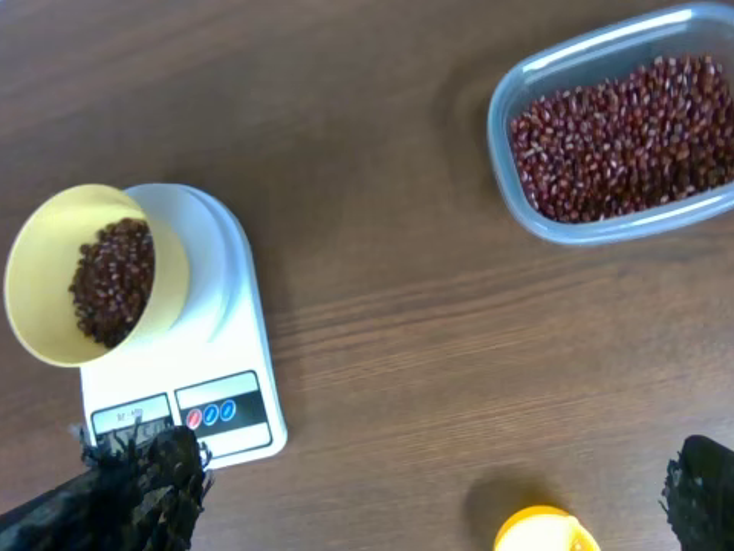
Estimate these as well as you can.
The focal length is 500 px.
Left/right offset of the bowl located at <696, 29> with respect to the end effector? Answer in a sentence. Compared with the fingertips, the bowl located at <696, 29> sits off to the side by 145 mm right.
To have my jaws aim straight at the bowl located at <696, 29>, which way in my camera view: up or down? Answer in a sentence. In the wrist camera image, pointing straight at the bowl located at <696, 29> requires the gripper to move up.
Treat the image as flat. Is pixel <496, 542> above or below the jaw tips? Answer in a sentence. In the image, pixel <496, 542> is below the jaw tips.
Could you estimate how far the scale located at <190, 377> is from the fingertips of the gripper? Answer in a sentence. The Euclidean distance from the gripper fingertips to the scale located at <190, 377> is 326 mm.
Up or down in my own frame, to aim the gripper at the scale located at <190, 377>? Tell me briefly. The gripper should go down.
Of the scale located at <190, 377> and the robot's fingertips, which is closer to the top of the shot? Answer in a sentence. The scale located at <190, 377> is nearer the top of the shot than the robot's fingertips.
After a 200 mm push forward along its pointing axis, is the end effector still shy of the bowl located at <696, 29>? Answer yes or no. Yes
